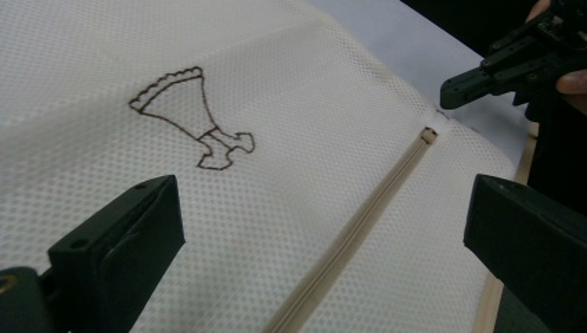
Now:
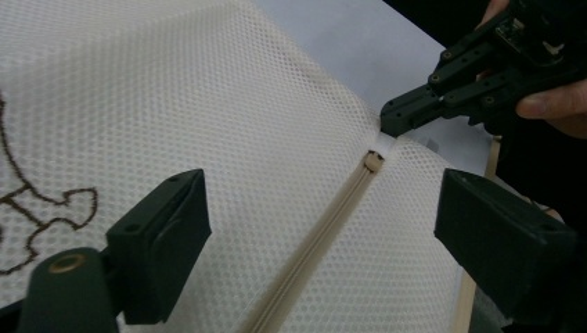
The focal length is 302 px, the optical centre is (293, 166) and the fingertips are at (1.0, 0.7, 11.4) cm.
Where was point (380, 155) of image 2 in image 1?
[434, 131]
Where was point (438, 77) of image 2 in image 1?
[489, 61]
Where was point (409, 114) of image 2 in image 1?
[464, 89]
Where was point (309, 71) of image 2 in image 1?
[377, 69]
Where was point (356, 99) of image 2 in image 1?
[414, 89]
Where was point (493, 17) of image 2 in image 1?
[536, 16]
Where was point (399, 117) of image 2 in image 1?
[456, 91]
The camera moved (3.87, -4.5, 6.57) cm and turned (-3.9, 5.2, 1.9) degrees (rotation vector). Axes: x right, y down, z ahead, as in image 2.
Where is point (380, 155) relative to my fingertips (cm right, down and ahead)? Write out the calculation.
Same point in image 1: (434, 131)
Lens distortion: small
Corrected for the turn = (434, 131) rotated by (3.9, -5.2, -1.9) degrees = (402, 108)
Parallax in y = 108 − 155 = -47 px
Pixels from centre = 108 − 166 = -58 px
Depth = (focal length × move down − pixels from centre × move ahead) / parallax = (302 × (-4.5) − (-58) × 6.57) / (-47) = (-1359 − (-381.06)) / (-47) = -977.94 / (-47) = 20.8 cm
Right of the camera = (x − centre x) × depth / focal length = (380 − 293) × 20.8 / 302 = 6.0 cm
Down from the camera = (y − centre y) × depth / focal length = (155 − 166) × 20.8 / 302 = -0.8 cm
Offset = (right, down, depth) − fingertips = (6.0, -0.8, 20.8) − (1.0, 0.7, 11.4) = (5.0, -1.5, 9.4) cm
Between the fingers? no
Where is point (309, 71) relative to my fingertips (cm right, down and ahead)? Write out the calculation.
Same point in image 1: (377, 69)
Lens distortion: small
Corrected for the turn = (377, 69) rotated by (3.9, -5.2, -1.9) degrees = (346, 46)
Parallax in x = 346 − 309 = 37 px
Pixels from centre = 346 − 293 = 53 px
Depth = (focal length × move right − pixels from centre × move ahead) / parallax = (302 × 3.87 − 53 × 6.57) / 37 = (1168.74 − 348.21) / 37 = 820.53 / 37 = 22.2 cm
Right of the camera = (x − centre x) × depth / focal length = (309 − 293) × 22.2 / 302 = 1.2 cm
Down from the camera = (y − centre y) × depth / focal length = (71 − 166) × 22.2 / 302 = -7.0 cm
Offset = (right, down, depth) − fingertips = (1.2, -7.0, 22.2) − (1.0, 0.7, 11.4) = (0.2, -7.7, 10.8) cm
Between the fingers? no
